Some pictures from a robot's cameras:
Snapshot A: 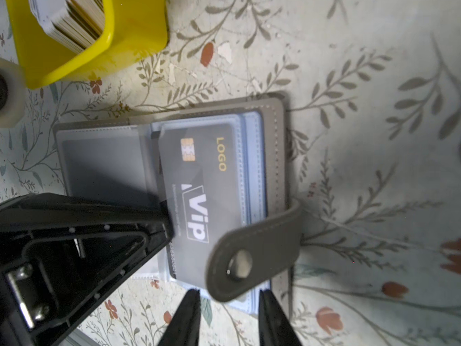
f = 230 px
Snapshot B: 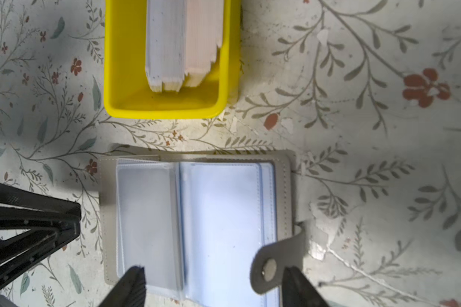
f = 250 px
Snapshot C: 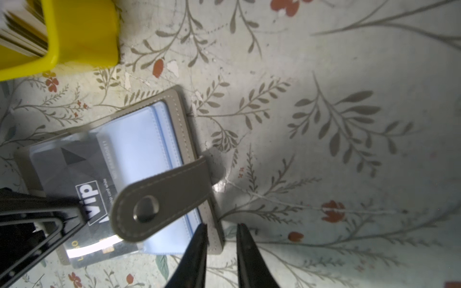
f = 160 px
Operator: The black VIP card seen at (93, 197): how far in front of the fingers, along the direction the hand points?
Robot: 2.8 cm
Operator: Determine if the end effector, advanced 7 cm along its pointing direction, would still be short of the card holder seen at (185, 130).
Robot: no
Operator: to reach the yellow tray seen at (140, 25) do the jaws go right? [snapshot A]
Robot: no
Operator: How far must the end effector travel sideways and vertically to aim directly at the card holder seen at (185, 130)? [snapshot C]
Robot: left by 2.1 cm; up by 4.8 cm
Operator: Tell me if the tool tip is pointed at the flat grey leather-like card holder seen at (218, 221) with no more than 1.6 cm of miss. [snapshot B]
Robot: no
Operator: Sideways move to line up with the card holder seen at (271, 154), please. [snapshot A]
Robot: right by 1.9 cm
